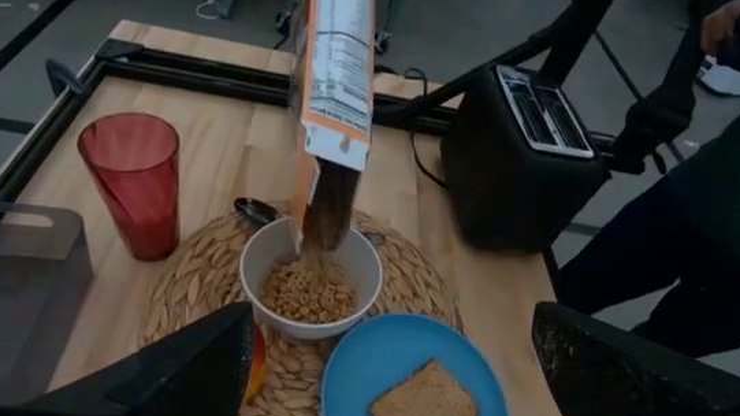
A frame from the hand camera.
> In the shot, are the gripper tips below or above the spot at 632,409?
The gripper tips appear above the spot at 632,409 in the shot.
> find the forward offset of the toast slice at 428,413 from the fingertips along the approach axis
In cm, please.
Looks like 28.0 centimeters.
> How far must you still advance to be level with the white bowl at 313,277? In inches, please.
13.9 inches ahead.
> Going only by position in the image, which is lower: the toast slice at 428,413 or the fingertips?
The toast slice at 428,413 is lower in the image.
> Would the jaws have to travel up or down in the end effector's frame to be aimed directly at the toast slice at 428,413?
It's down in the gripper's frame.
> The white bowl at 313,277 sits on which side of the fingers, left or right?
Looks like left.
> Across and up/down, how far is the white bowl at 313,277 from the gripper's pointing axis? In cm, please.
It's 6.7 centimeters left and 14.1 centimeters down.
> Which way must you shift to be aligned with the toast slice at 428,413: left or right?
The toast slice at 428,413? right.
